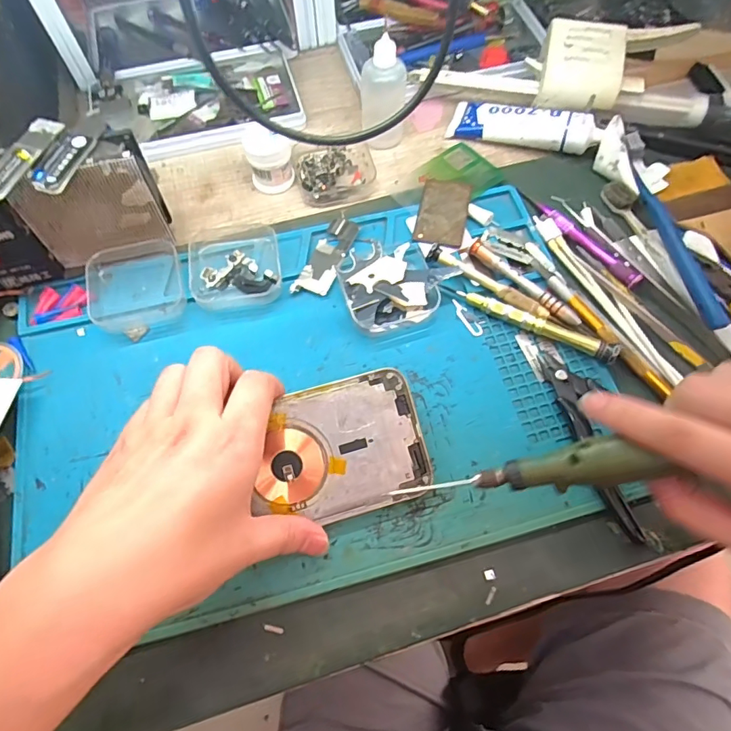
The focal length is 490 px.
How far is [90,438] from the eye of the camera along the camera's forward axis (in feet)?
1.015

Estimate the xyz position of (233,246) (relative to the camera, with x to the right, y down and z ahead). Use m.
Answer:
(-0.097, -0.087, 0.361)

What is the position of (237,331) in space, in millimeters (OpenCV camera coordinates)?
(-89, -24, 342)

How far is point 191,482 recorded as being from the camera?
0.215m

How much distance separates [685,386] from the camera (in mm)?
236

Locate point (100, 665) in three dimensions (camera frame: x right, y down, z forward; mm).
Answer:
(-96, 108, 178)

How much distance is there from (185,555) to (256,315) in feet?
0.606

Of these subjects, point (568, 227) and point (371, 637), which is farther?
point (568, 227)

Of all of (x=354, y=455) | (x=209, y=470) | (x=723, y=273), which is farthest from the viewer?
(x=723, y=273)

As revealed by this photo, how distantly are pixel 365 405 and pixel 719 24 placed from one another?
1.623ft

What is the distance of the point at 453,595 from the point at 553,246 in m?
0.254

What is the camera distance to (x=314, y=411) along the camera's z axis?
0.288 metres

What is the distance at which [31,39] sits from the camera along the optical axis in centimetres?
38.0

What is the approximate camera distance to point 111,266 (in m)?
0.356

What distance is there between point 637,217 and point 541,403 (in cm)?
17.7

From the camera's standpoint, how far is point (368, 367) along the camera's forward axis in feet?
1.088

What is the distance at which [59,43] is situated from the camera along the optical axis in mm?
403

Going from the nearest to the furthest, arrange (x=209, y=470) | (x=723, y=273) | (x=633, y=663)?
1. (x=209, y=470)
2. (x=723, y=273)
3. (x=633, y=663)

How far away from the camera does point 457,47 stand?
46.6cm

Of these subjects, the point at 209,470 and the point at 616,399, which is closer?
the point at 209,470

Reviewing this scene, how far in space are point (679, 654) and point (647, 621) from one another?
0.131ft

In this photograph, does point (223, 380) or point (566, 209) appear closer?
point (223, 380)

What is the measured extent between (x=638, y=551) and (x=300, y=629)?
19.5 cm
